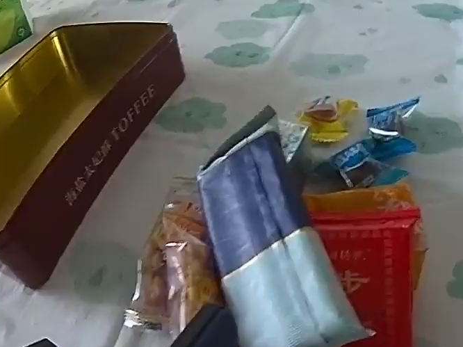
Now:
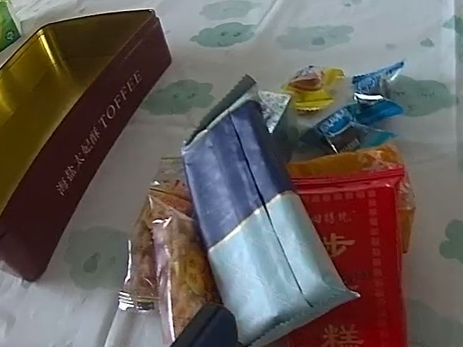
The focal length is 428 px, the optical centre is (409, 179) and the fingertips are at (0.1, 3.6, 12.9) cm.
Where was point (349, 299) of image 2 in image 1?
[364, 337]
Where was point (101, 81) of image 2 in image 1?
[115, 92]
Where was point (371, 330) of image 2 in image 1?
out of view
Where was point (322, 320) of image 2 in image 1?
out of view
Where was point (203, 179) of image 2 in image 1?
[220, 206]
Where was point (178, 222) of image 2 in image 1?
[192, 247]
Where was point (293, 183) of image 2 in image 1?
[311, 218]
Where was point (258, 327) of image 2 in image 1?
out of view
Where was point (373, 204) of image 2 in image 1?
[388, 244]
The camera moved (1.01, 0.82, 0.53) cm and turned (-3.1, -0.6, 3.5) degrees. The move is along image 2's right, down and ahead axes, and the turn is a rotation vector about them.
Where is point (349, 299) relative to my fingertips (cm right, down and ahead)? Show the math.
In image 1: (364, 337)
Lens distortion: small
Corrected for the turn = (364, 337) rotated by (3.1, 0.6, -3.5) degrees = (378, 313)
Disparity in x = 378 - 349 = 29 px
Pixels from centre = 378 - 409 = -31 px
Depth = (focal length * move right - pixels from centre * move ahead) / disparity = (428 * 1.01 - (-31) * 0.53) / 29 = (432.28 - (-16.43)) / 29 = 448.71 / 29 = 15.5 cm
Right of the camera ~ -2.2 cm
Down from the camera ~ 4.5 cm
Offset = (right, down, depth) - fingertips = (-2.2, 4.5, 15.5) - (0.1, 3.6, 12.9) = (-2.3, 0.9, 2.6) cm
Is that point where the fingertips would close? no
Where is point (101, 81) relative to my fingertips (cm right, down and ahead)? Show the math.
In image 1: (115, 92)
Lens distortion: too large to triangulate
Depth ~ 23.8 cm
Right of the camera ~ -21.8 cm
Down from the camera ~ -6.9 cm
Offset = (right, down, depth) - fingertips = (-21.8, -6.9, 23.8) - (0.1, 3.6, 12.9) = (-21.9, -10.5, 10.9) cm
Is that point where the fingertips would close? no
